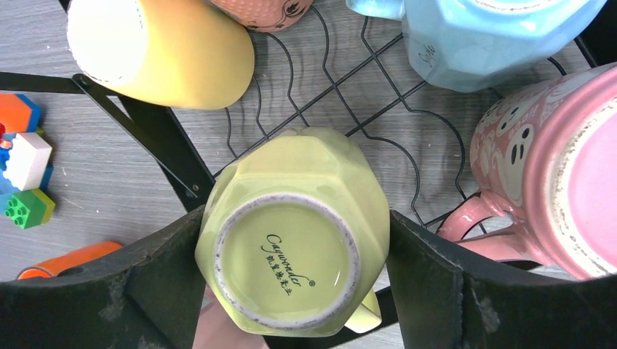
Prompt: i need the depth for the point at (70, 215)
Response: roughly 397 mm

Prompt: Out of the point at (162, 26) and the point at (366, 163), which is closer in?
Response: the point at (366, 163)

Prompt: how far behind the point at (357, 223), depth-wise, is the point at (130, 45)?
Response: roughly 70 mm

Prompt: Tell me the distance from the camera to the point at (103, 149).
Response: roughly 359 mm

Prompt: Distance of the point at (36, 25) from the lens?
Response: roughly 357 mm

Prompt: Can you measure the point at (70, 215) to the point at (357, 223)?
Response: roughly 436 mm

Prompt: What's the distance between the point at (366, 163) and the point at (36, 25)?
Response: roughly 439 mm

